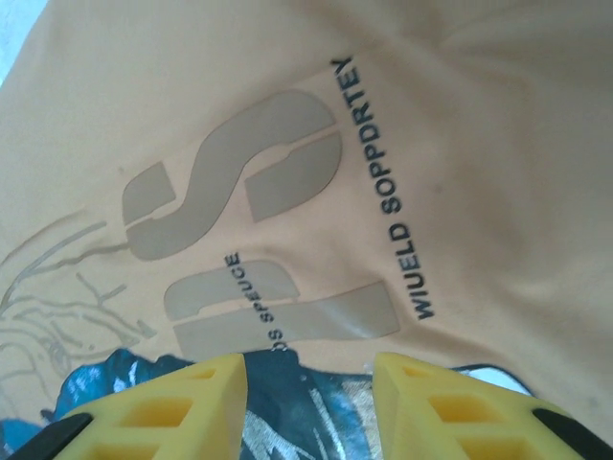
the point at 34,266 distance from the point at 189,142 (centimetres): 12.5
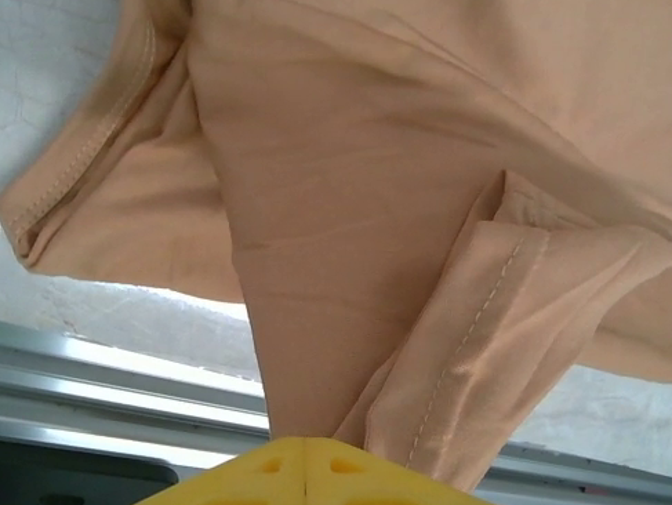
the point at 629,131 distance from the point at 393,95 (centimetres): 11.5
